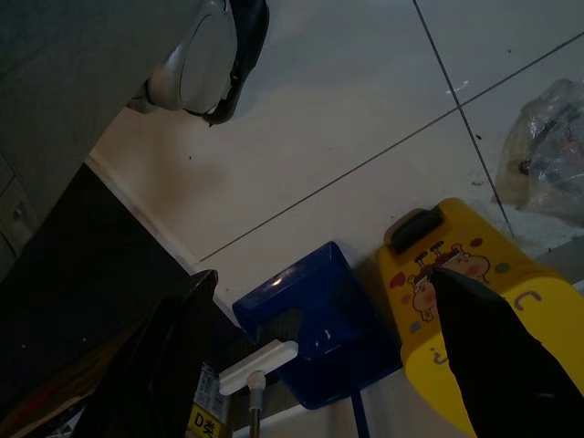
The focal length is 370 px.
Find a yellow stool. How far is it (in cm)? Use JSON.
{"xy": [540, 321], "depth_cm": 43.4}
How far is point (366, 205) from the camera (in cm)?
69.3
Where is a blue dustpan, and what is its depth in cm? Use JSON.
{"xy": [315, 319], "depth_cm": 79.2}
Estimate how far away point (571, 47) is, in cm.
56.6
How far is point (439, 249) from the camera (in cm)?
58.3
